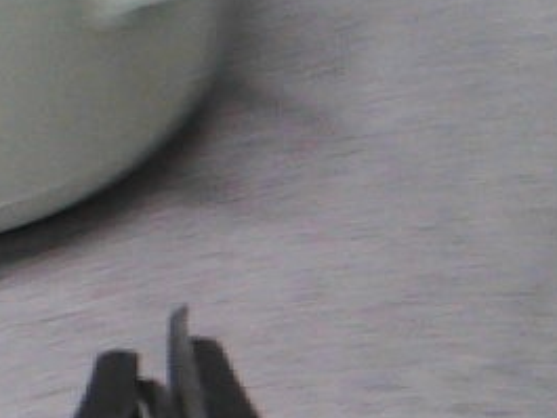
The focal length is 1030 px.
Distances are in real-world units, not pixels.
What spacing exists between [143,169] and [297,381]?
0.122 m

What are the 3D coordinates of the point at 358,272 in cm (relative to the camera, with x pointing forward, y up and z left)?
(40.6, -2.4, -3.0)

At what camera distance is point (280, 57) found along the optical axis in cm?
49.9

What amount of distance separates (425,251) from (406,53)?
0.421ft

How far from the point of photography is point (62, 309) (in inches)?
15.08

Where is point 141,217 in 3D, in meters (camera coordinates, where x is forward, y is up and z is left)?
(0.420, -0.004, 0.055)

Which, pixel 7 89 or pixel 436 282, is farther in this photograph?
pixel 436 282

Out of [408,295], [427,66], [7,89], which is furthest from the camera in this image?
[427,66]

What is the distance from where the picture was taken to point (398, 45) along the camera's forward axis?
0.510 m

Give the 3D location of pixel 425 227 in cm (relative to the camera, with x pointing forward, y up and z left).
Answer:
(42.5, -0.7, -5.8)

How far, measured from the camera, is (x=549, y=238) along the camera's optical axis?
0.425m

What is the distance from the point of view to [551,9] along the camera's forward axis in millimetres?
538

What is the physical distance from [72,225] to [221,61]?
4.98 inches

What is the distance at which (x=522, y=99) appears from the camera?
48.6 cm

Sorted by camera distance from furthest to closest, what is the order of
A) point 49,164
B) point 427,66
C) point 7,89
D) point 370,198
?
point 427,66, point 370,198, point 49,164, point 7,89

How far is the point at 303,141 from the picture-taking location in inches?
18.00

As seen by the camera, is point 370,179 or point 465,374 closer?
point 465,374

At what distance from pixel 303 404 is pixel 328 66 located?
0.627 ft

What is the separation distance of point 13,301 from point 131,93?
9.1 cm

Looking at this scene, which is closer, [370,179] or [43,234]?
[43,234]

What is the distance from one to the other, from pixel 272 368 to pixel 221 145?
0.387 feet

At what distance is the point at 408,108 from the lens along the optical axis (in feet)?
1.566

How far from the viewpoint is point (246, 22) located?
51.9 cm
